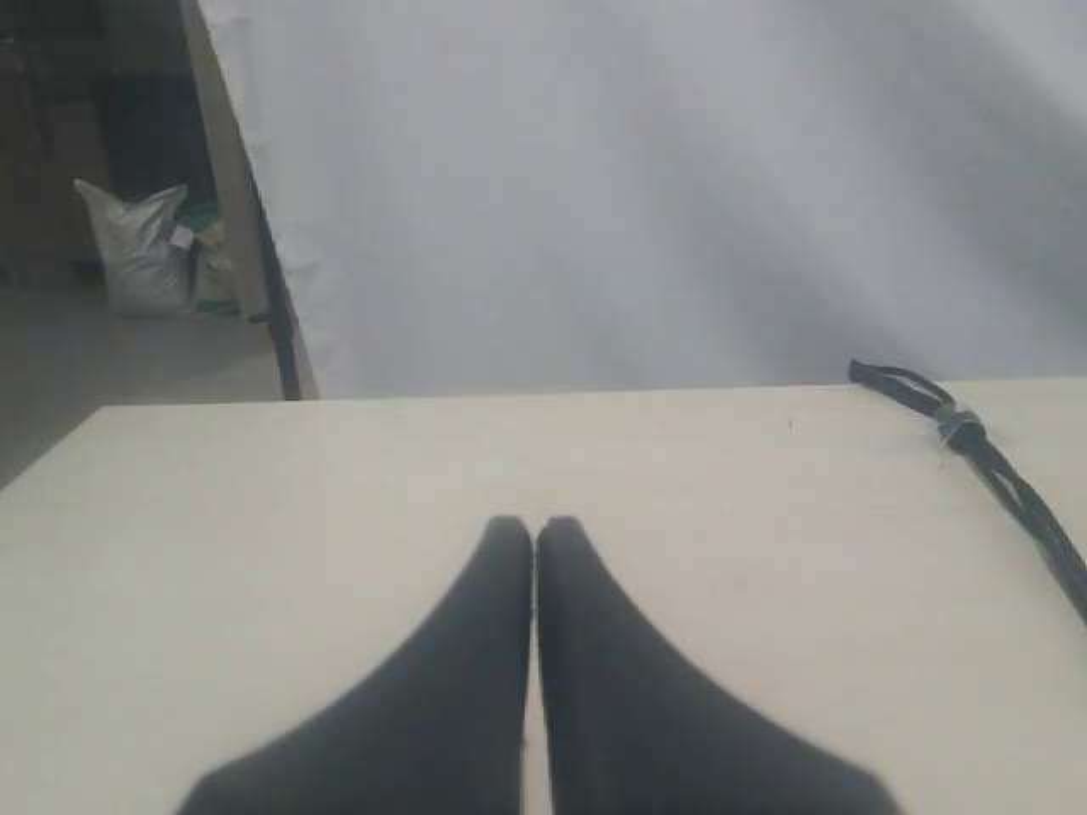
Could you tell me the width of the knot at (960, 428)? approximately 3.0 cm
